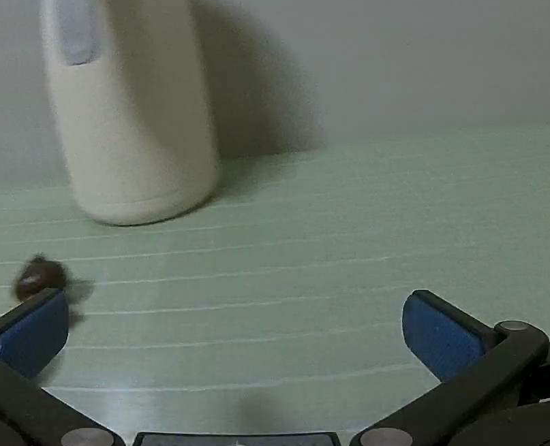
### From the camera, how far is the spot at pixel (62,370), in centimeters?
25.4

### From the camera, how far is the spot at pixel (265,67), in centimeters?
49.0

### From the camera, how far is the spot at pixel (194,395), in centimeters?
23.6

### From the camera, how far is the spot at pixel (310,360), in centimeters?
25.3

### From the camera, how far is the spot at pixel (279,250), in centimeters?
35.1

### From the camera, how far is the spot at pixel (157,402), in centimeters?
23.4

